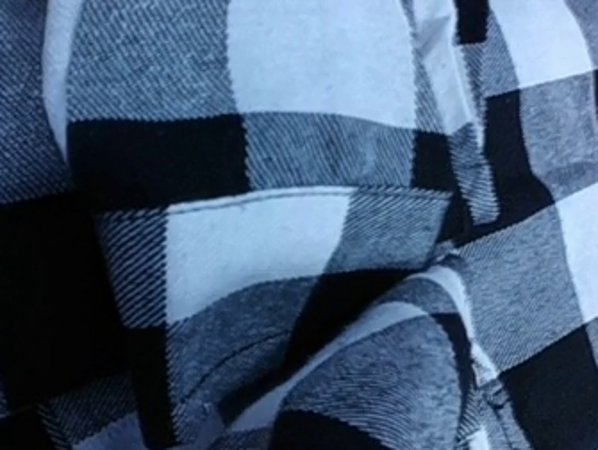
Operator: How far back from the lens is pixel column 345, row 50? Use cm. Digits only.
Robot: 11.3
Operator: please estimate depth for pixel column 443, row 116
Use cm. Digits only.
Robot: 13.9
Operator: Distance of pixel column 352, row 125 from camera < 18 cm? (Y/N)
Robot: Y
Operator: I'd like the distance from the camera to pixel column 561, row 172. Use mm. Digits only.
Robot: 188
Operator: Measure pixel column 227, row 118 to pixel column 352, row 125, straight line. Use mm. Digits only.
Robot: 25
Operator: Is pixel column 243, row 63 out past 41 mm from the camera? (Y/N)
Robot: Y
